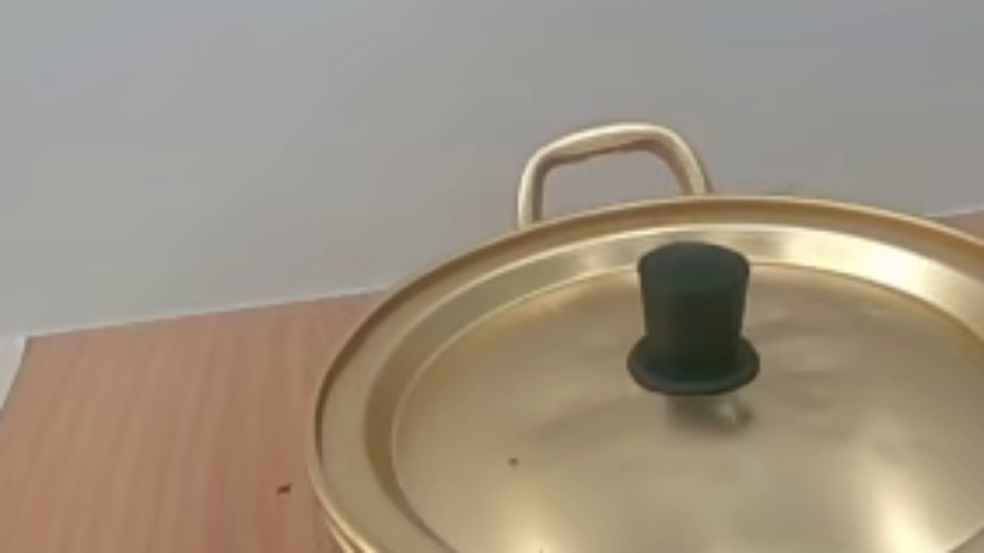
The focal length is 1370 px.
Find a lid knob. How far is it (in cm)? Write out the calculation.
Pixel: (695, 351)
Opposite edges: (693, 243), (693, 393)
Size in pixels = 393 - 243 = 150 px
Actual size: about 3.1 cm
Distance = focal length * actual size / size in pixels = 1370 * 3.1 / 150 = 28.3 cm
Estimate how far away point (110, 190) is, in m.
0.476
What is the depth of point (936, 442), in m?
0.265
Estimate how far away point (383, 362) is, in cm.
30.6
